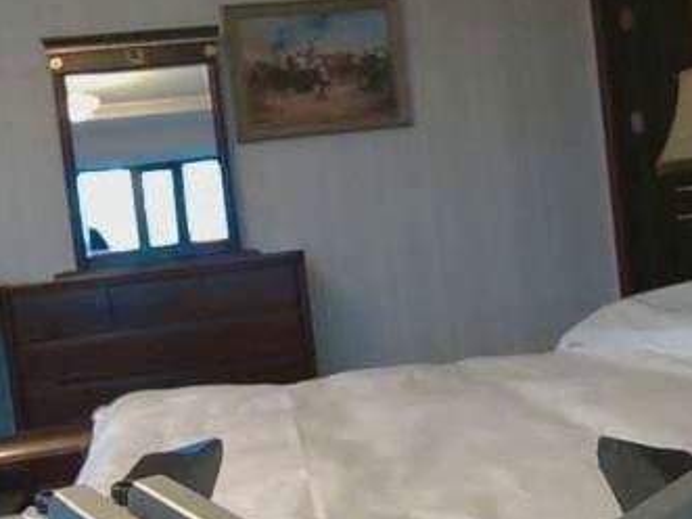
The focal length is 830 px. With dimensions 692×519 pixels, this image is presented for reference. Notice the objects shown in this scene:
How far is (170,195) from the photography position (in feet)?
11.786

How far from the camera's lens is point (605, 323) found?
178.7cm

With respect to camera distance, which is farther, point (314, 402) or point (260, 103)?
point (260, 103)

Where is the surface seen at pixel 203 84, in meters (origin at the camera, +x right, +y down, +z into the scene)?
(-0.613, -0.757, 3.609)

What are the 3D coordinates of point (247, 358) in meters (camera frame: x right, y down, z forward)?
(-0.375, 0.383, 3.189)

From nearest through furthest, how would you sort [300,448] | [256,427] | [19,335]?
[300,448] → [256,427] → [19,335]

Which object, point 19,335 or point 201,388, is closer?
point 201,388

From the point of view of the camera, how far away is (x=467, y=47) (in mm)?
3831

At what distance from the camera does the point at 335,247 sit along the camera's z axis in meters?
3.729

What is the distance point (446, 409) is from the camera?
126.1 centimetres

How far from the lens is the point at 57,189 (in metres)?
3.531

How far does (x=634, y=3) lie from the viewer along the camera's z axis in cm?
376.7

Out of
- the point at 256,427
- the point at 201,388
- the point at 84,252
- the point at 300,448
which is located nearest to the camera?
the point at 300,448

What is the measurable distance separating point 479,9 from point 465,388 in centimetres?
284.2

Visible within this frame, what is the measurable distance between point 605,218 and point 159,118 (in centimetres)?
211.6

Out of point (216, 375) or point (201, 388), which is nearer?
point (201, 388)

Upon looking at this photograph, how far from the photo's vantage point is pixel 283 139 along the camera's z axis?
12.105ft

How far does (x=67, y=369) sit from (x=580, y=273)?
2330mm

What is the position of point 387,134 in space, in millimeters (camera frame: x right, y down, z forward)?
(193, -565, 3768)

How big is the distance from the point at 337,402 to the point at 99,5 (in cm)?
275.3

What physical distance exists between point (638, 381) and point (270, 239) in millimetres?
2554

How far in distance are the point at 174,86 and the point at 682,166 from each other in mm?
2099

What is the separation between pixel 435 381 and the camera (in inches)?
58.28
